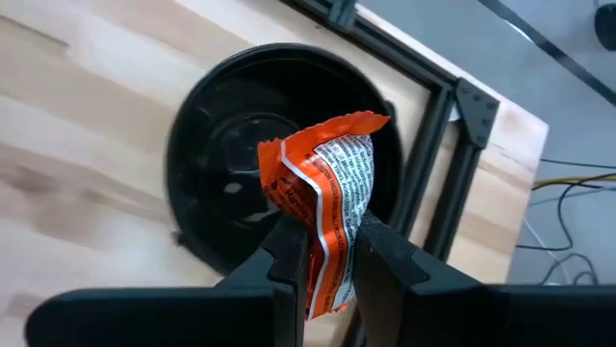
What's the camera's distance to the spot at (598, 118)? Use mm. approximately 1709 mm
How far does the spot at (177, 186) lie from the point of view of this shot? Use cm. approximately 17 cm
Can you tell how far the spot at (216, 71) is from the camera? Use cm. approximately 17 cm
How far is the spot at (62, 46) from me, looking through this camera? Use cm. approximately 25 cm
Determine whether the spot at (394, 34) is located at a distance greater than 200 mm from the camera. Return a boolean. true
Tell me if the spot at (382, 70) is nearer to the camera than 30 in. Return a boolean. true
